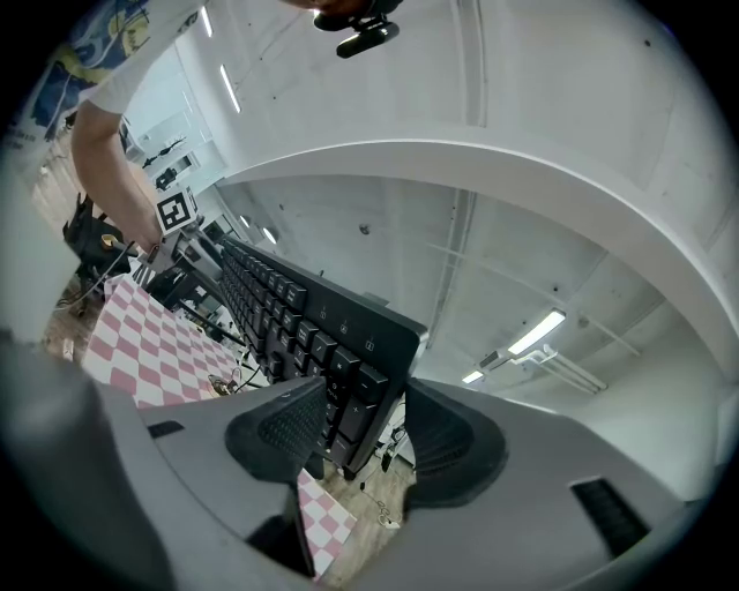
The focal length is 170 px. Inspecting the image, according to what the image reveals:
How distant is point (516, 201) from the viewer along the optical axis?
1.975 ft

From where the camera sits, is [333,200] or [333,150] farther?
[333,200]

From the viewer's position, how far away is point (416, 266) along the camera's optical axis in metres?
3.434

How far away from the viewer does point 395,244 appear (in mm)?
3382

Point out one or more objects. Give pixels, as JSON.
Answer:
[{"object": "keyboard", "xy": [301, 319]}]

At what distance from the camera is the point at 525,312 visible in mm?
2245

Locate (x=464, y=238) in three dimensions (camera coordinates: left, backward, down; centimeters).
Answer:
(-134.7, -218.4, -76.4)

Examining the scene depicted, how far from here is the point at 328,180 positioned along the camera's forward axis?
3.166 m

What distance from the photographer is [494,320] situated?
2880mm

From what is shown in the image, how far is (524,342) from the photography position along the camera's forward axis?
76.38 inches

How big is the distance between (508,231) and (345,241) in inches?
139.84

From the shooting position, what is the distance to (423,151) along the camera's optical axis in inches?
28.82

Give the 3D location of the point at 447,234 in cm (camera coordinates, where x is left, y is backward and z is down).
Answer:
(-122.8, -247.9, -90.1)

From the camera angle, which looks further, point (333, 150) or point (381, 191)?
point (381, 191)

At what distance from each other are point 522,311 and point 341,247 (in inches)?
170.59

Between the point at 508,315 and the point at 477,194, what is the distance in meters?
2.140

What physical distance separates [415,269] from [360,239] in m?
1.454
